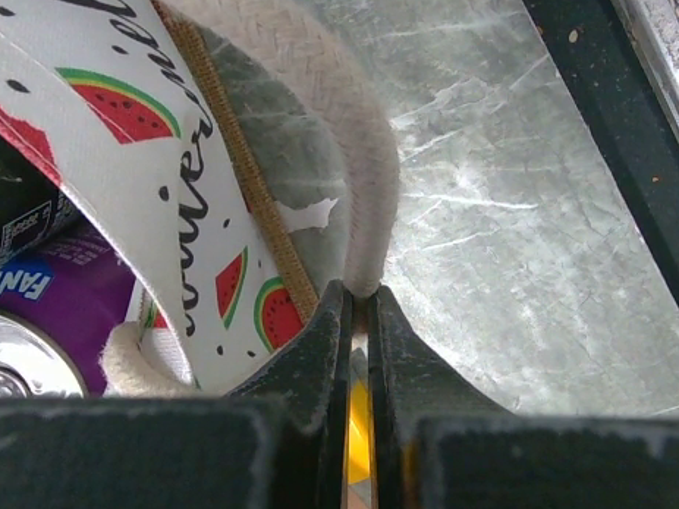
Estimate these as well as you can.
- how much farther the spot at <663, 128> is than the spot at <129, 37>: 1.9 inches
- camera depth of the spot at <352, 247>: 4.6 inches
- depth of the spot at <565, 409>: 9.8 inches
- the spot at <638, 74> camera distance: 8.3 inches
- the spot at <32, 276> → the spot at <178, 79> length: 2.8 inches
